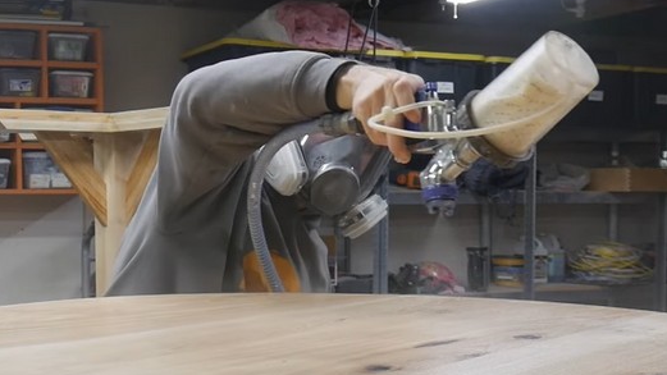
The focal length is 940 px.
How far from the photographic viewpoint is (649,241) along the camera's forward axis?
5932mm

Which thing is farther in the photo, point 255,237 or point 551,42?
point 255,237

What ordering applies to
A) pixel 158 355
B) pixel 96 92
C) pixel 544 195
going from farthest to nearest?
pixel 544 195 > pixel 96 92 > pixel 158 355

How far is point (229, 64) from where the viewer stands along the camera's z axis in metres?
1.43

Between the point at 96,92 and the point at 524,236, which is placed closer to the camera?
the point at 96,92

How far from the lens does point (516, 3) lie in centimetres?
521

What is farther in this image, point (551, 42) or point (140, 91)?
point (140, 91)

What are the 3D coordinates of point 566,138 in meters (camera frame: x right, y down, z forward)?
(1.29, -0.27, 5.45)

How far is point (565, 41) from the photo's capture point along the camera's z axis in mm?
971

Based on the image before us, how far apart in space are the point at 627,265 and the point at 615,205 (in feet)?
1.91

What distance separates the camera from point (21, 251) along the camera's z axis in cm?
422

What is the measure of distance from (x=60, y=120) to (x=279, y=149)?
122 centimetres

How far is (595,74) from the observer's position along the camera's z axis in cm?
99

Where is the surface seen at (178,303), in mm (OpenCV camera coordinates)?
(-221, 166, 1322)

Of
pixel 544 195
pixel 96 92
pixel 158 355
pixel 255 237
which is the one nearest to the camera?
pixel 158 355

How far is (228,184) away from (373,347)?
2.41 feet

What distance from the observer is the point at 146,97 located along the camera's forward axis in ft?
14.8

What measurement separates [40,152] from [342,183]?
2.72 m

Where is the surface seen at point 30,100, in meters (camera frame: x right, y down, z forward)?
(-1.28, -0.37, 3.91)

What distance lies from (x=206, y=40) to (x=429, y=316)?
11.8 ft

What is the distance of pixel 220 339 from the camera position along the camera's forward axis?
3.39 ft

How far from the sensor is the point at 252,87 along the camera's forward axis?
4.43ft

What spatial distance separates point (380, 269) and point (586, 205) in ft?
6.28
